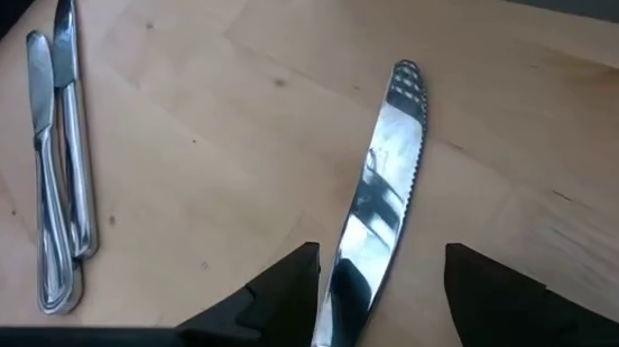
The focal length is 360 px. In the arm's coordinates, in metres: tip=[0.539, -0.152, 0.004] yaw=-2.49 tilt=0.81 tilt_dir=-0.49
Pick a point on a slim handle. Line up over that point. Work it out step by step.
Slim handle: pixel (83, 222)
Going straight down, the gripper lands at: (389, 255)
Error right in the image ~ -0.145 m
Error up in the image ~ 0.024 m
Image right, in the arm's axes = (cos(yaw), sin(yaw)) = (cos(-2.49), sin(-2.49)) = (-0.795, -0.606)
Image up, in the arm's axes = (-sin(yaw), cos(yaw)) = (0.606, -0.795)
Move = error right * image right + error up * image up = -0.145 * (-0.795, -0.606) + 0.024 * (0.606, -0.795) = (0.130, 0.069) m
Target = tip + move = (0.539, -0.152) + (0.130, 0.069) = (0.669, -0.083) m
Distance to move = sqrt(0.130**2 + 0.069**2) = 0.147 m
Lined up before moving (within 0.02 m)? 0.147 >= 0.02, so no
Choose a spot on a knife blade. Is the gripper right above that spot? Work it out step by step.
Knife blade: pixel (65, 47)
Going straight down, the gripper lands at: (389, 255)
Error right in the image ~ -0.198 m
Error up in the image ~ 0.140 m
Image right, in the arm's axes = (cos(yaw), sin(yaw)) = (cos(-2.49), sin(-2.49)) = (-0.795, -0.606)
Image up, in the arm's axes = (-sin(yaw), cos(yaw)) = (0.606, -0.795)
Move = error right * image right + error up * image up = -0.198 * (-0.795, -0.606) + 0.140 * (0.606, -0.795) = (0.242, 0.009) m
Target = tip + move = (0.539, -0.152) + (0.242, 0.009) = (0.781, -0.143) m
Distance to move = sqrt(0.242**2 + 0.009**2) = 0.242 m
Lined up (within 0.02 m)? 0.242 >= 0.02, so no
